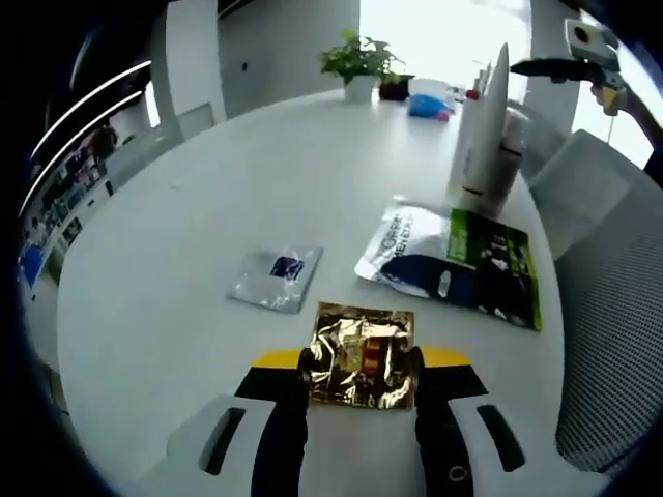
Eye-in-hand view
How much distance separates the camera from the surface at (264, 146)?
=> about 0.378 metres
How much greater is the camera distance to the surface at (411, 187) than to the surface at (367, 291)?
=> about 0.093 metres
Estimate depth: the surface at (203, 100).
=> about 1.560 metres
